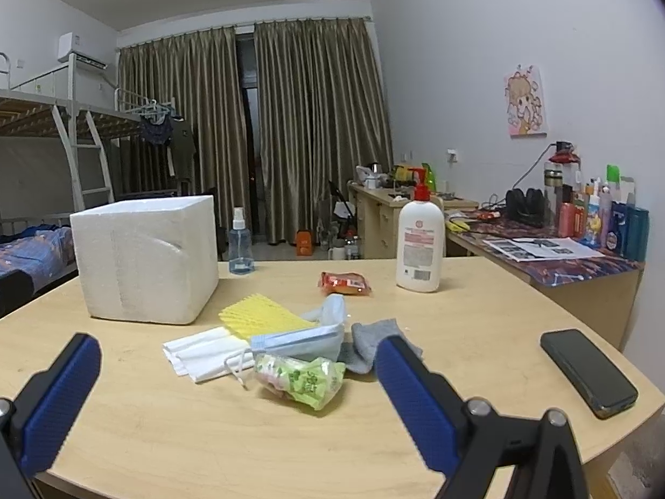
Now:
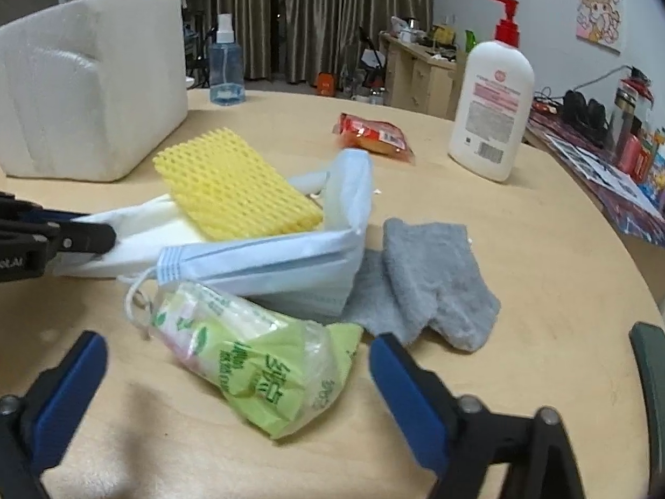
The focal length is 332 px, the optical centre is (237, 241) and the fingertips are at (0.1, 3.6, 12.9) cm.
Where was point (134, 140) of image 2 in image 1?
[199, 299]
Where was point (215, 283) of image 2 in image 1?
[281, 349]
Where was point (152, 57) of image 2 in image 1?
[204, 244]
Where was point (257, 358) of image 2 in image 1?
[304, 373]
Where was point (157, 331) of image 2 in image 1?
[258, 374]
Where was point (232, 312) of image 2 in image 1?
[289, 362]
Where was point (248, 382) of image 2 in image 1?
[301, 385]
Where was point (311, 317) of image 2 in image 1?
[324, 357]
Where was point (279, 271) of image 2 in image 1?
[308, 342]
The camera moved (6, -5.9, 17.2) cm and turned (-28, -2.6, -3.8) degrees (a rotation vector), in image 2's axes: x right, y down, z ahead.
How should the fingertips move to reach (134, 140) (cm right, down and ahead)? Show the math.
Same point in image 1: (199, 299)
Lens distortion: too large to triangulate
Depth: about 27.6 cm
Right of the camera: about -9.2 cm
Down from the camera: about -9.0 cm
Offset = (right, down, depth) - fingertips = (-9.2, -9.0, 27.6) - (0.1, 3.6, 12.9) = (-9.3, -12.6, 14.7) cm
Between the fingers? no
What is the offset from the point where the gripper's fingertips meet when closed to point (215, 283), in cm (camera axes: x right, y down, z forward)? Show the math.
Same point in image 1: (281, 349)
Lens distortion: too large to triangulate
Depth: about 13.3 cm
Right of the camera = (x - centre x) * depth / focal length = (215 - 237) * 13.3 / 332 = -0.9 cm
Down from the camera = (y - centre y) * depth / focal length = (283 - 241) * 13.3 / 332 = 1.7 cm
Offset = (right, down, depth) - fingertips = (-0.9, 1.7, 13.3) - (0.1, 3.6, 12.9) = (-1.0, -1.9, 0.4) cm
Between the fingers? maybe
